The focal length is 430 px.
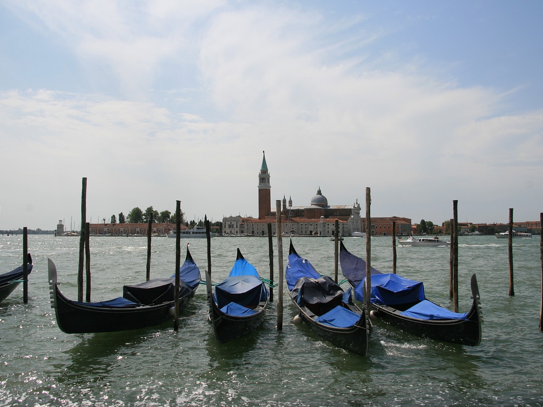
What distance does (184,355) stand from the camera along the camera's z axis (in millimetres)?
6196

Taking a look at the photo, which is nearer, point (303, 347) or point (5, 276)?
point (303, 347)

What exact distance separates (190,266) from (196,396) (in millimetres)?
7160

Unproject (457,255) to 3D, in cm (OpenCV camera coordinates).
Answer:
(360, 102, 827)

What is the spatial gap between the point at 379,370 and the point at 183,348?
2923 millimetres

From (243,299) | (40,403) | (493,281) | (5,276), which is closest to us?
(40,403)

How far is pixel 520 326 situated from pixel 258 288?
4838 mm

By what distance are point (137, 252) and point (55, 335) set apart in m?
26.5

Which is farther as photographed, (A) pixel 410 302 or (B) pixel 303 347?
(A) pixel 410 302

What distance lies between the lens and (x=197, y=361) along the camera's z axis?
5919mm

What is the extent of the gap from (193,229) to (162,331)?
7390 centimetres

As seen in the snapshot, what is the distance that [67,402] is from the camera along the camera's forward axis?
15.4 feet

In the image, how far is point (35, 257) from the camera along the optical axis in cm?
2598

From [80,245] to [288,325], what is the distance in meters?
4.39

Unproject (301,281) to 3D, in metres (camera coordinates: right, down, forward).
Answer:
(0.62, 1.62, 8.86)

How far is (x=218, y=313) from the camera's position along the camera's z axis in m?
6.42

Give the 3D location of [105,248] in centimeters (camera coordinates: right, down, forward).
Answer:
(-1541, 419, 4019)

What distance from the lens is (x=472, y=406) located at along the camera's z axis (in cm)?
449

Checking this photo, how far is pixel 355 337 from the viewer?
5923 mm

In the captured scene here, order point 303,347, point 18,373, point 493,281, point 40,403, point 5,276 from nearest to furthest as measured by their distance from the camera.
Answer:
point 40,403
point 18,373
point 303,347
point 5,276
point 493,281

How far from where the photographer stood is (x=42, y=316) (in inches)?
337

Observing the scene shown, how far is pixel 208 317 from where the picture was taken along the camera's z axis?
7953 mm
